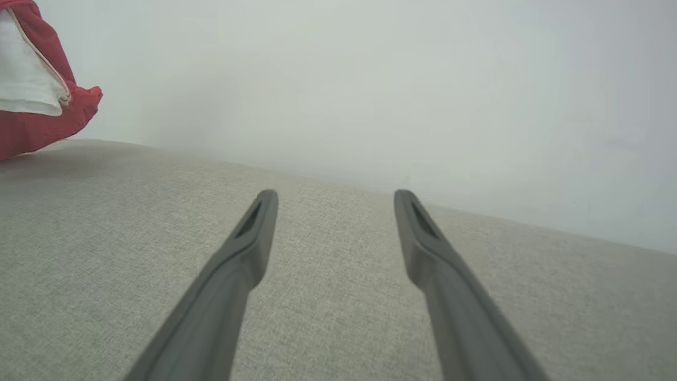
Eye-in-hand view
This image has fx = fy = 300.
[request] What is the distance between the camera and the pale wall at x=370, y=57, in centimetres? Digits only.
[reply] 45
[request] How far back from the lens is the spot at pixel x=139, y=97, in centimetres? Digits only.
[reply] 66
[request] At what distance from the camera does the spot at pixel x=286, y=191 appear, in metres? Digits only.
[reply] 0.35
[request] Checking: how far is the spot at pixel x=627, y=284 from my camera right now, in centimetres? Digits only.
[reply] 24
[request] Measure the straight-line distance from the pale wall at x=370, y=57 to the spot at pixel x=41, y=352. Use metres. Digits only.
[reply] 0.48
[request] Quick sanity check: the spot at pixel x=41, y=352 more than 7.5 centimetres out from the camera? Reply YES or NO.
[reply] YES
